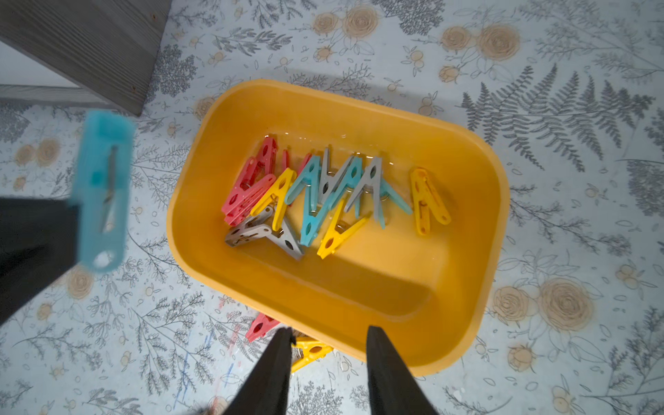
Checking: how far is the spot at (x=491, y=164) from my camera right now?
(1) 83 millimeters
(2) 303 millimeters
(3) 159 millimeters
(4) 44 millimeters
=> 3
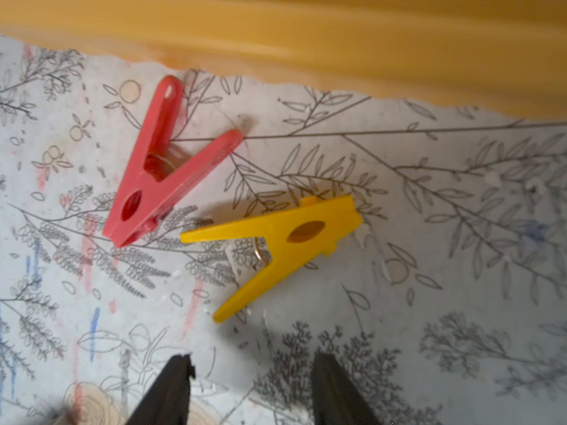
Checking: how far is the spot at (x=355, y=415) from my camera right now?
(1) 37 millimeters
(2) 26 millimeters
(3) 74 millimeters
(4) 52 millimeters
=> 3
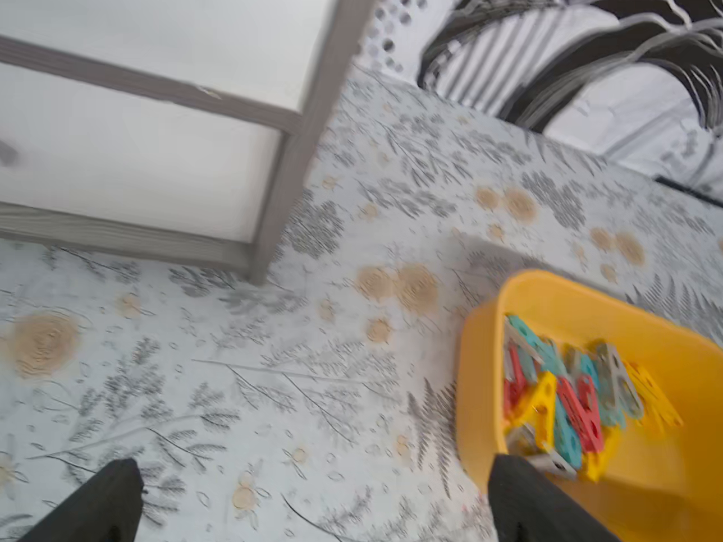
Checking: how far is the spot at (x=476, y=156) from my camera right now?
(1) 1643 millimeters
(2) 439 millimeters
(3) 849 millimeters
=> 2
